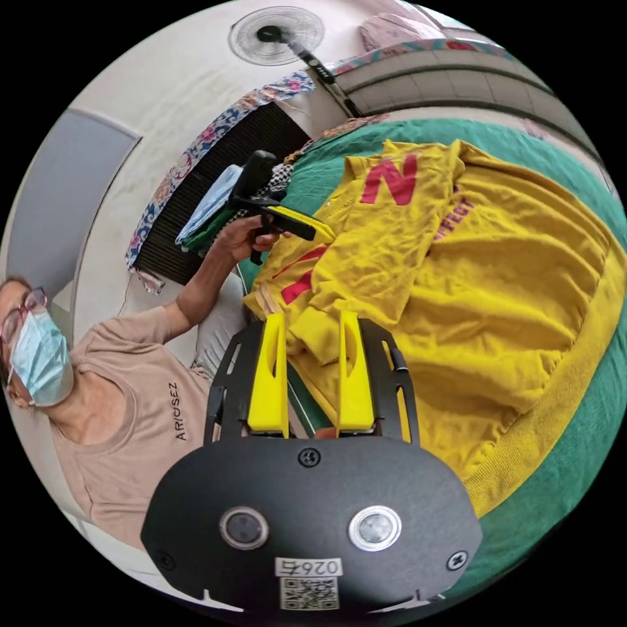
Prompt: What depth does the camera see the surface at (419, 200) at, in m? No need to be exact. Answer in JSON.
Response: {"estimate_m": 0.25}

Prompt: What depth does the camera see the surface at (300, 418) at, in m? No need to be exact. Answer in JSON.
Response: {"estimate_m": 0.28}

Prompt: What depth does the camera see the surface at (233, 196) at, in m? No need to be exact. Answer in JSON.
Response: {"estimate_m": 0.26}

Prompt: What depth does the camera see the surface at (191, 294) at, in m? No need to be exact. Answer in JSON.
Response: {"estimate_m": 0.43}

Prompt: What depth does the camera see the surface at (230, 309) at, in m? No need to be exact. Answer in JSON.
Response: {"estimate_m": 0.55}

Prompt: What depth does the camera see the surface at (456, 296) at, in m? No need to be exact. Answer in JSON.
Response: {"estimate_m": 0.19}

